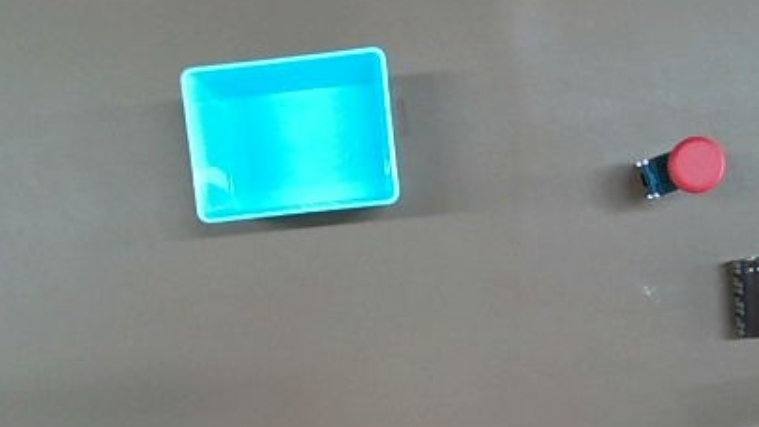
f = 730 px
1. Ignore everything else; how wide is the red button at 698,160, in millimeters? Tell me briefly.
The width of the red button at 698,160 is 40 millimeters.
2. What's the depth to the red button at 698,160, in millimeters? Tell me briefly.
Measured from the camera, the red button at 698,160 is 493 millimeters away.
